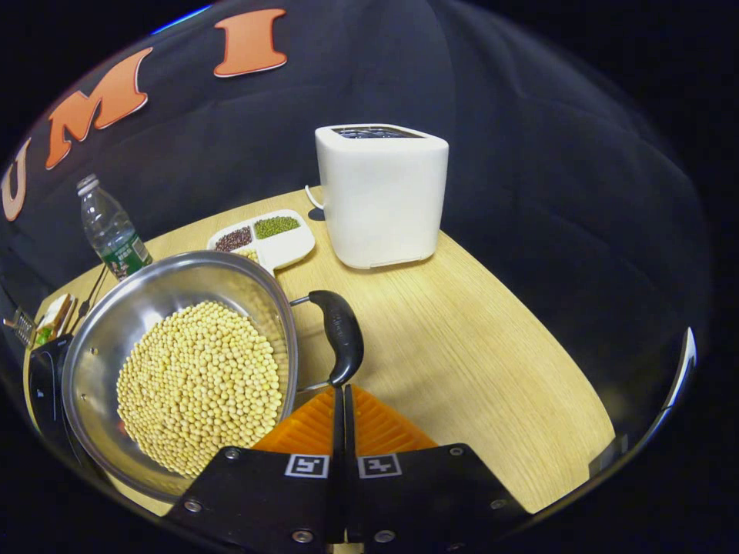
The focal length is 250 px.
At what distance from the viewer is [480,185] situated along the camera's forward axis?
563 millimetres

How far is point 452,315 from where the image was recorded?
22.6cm

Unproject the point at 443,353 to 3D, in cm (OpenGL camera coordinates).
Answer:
(6.4, -7.3, -19.4)

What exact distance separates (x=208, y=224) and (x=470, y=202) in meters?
0.641

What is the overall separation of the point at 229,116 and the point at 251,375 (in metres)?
0.564

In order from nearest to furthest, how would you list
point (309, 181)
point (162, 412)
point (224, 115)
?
point (162, 412), point (224, 115), point (309, 181)

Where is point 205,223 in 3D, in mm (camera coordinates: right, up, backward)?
(-322, 125, -402)

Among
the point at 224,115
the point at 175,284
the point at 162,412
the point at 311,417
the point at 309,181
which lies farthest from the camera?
the point at 309,181

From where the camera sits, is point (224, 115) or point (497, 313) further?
point (224, 115)

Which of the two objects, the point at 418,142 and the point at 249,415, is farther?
the point at 418,142

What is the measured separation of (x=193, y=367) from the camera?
171mm

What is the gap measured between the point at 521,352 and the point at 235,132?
648mm

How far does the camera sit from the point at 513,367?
178 millimetres

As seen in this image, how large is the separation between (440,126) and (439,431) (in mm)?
698

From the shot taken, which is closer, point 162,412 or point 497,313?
point 162,412

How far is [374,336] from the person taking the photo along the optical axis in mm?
211

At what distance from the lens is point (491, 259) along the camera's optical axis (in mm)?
657

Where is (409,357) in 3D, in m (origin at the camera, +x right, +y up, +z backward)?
(0.035, -0.075, -0.193)

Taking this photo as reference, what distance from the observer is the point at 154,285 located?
7.77 inches

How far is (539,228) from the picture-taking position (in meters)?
0.500

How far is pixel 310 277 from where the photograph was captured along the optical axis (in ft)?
0.899

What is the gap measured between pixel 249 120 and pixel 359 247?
1.507 feet

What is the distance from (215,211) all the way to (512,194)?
731mm
